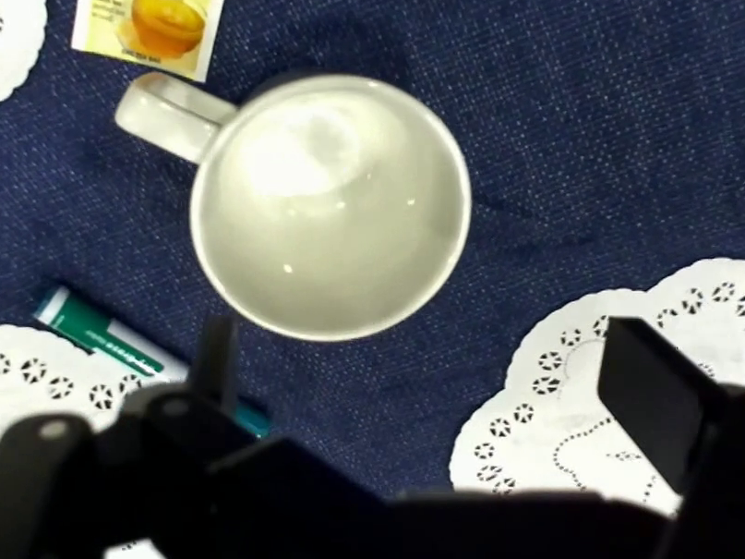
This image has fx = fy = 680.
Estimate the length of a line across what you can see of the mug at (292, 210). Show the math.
Real span ≈ 9.3 cm
Endpoints: (292, 336), (293, 76)
Apparent span = √((293 − 292)² + (336 − 76)²) = 260 px
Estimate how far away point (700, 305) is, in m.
0.361
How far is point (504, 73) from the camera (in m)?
0.305
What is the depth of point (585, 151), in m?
0.323
